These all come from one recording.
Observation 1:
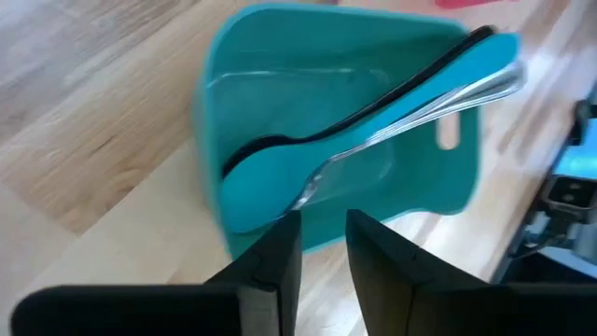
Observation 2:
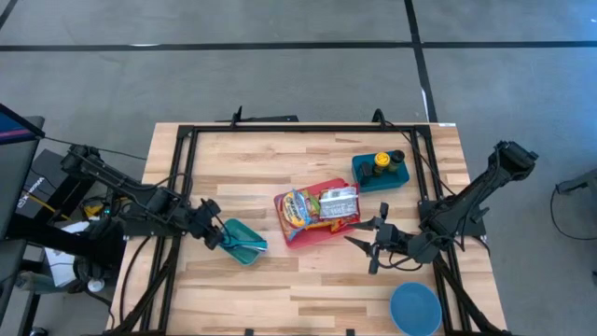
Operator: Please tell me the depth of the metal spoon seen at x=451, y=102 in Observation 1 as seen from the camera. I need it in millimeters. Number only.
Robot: 161
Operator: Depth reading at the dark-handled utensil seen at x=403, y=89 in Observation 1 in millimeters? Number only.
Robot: 158
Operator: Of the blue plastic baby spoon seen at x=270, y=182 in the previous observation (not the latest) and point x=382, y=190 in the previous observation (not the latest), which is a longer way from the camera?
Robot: point x=382, y=190 in the previous observation (not the latest)
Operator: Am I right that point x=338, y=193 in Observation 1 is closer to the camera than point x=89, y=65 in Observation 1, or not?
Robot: No
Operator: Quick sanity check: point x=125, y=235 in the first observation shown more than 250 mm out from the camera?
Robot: No
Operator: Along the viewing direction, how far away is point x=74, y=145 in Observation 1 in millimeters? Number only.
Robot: 124
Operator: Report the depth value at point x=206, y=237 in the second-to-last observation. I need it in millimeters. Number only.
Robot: 158
